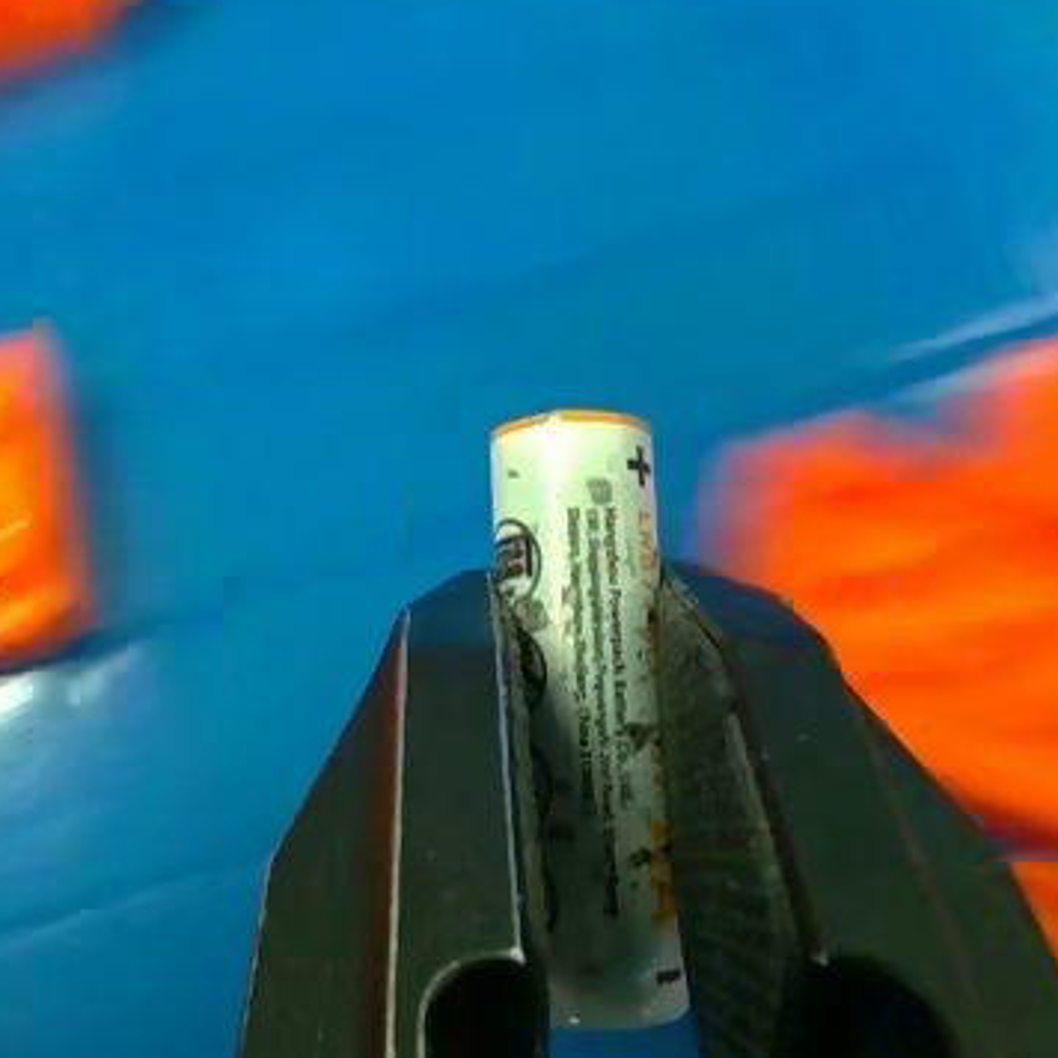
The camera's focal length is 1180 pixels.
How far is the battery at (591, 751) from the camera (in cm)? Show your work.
Actual size: about 4.8 cm
Edge pixels: (569, 410), (609, 1024)
Apparent size = sqrt((609 - 569)^2 + (1024 - 410)^2) = 615 px
Depth = focal length * actual size / apparent size = 1180 * 4.8 / 615 = 9.2 cm
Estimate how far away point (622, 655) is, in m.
0.091
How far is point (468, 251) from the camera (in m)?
0.143
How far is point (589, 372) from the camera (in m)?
0.136
